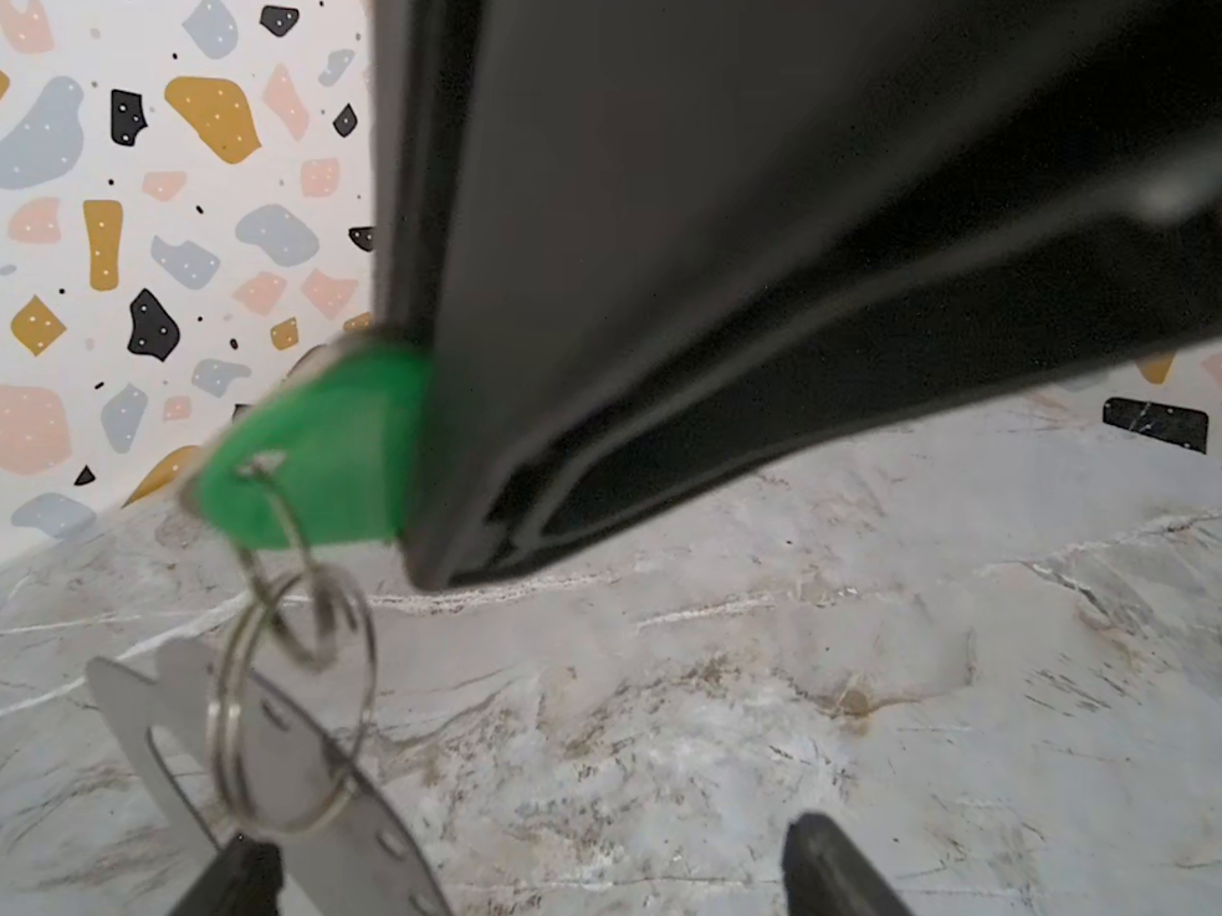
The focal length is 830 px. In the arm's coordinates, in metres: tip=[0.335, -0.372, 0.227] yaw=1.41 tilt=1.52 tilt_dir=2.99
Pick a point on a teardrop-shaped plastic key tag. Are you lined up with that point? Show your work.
Teardrop-shaped plastic key tag: at (344, 454)
Going straight down, the gripper lands at: (517, 884)
Offset right in the picture ≈ -0.008 m
Offset up in the picture ≈ -0.004 m
Picture right, in the arm's axes = (cos(yaw), sin(yaw)) = (cos(1.41), sin(1.41)) = (0.160, 0.987)
Picture up, in the arm's axes = (-sin(yaw), cos(yaw)) = (-0.987, 0.160)
Move = offset right * picture right + offset up * picture up = -0.008 * (0.160, 0.987) + (-0.004) * (-0.987, 0.160) = (0.003, -0.009) m
New position = tip + move = (0.335, -0.372) + (0.003, -0.009) = (0.338, -0.381) m
Length of the move = sqrt(0.003^2 + (-0.009)^2) = 0.009 m
Lined up (within 0.02 m)? 0.009 < 0.02, so yes
